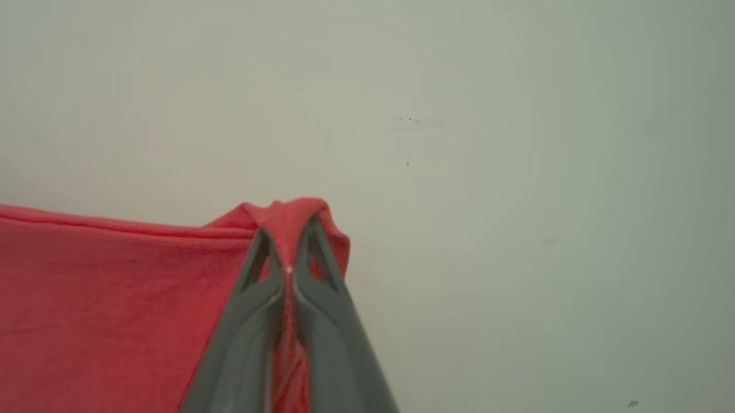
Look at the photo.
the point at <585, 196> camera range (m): 0.266
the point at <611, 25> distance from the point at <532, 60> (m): 0.047
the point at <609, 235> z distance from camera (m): 0.267
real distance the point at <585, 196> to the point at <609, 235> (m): 0.028
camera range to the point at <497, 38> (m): 0.257
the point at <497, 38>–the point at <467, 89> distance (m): 0.034
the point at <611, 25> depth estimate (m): 0.257
